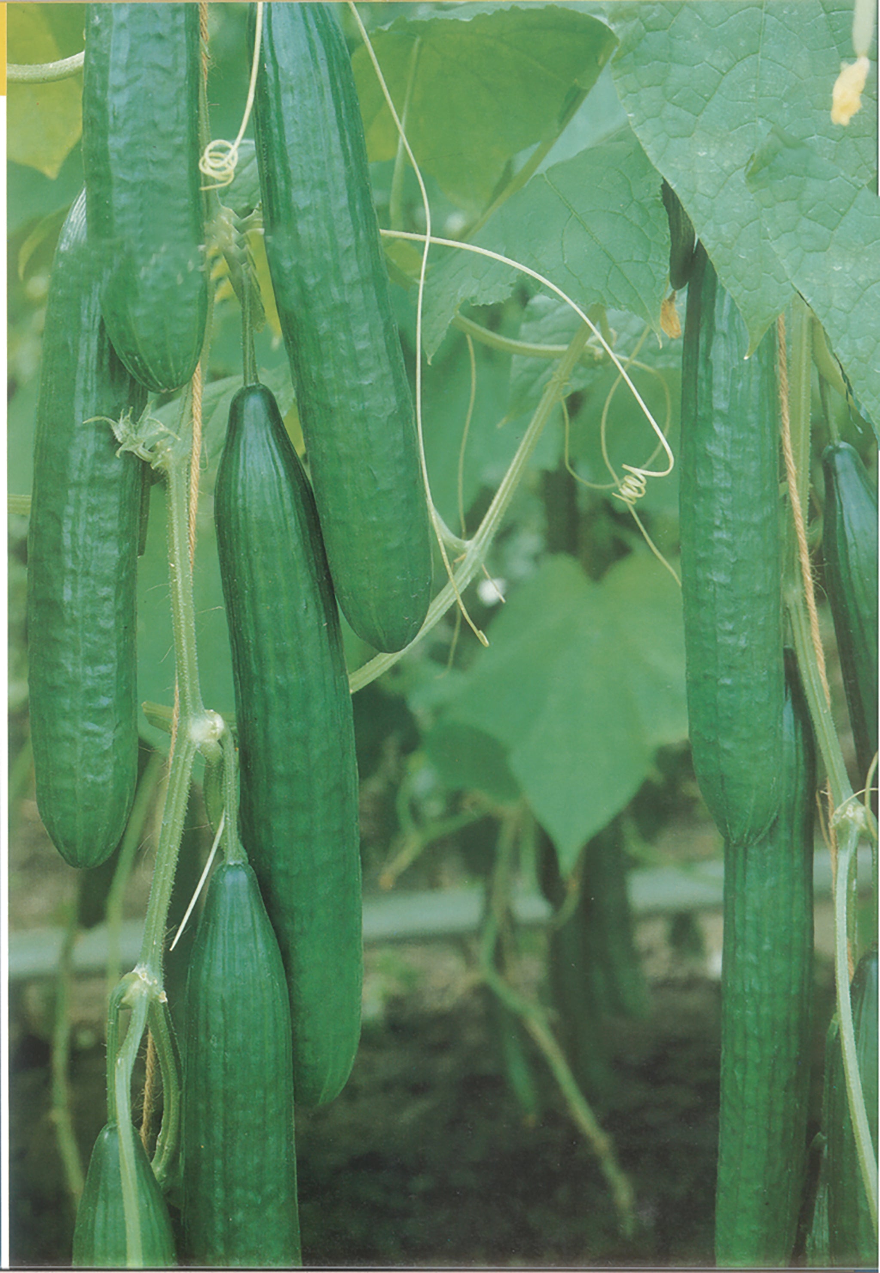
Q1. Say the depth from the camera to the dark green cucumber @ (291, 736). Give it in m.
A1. Around 0.822 m.

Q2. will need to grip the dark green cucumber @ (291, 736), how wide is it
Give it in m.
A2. That'd be about 0.052 m.

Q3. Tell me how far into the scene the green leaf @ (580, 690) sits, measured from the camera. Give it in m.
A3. Roughly 1.020 m from the viewpoint.

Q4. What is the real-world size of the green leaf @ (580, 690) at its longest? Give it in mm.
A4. Roughly 184 mm.

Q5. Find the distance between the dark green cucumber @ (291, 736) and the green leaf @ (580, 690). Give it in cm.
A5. Best guess: 24.9 cm.

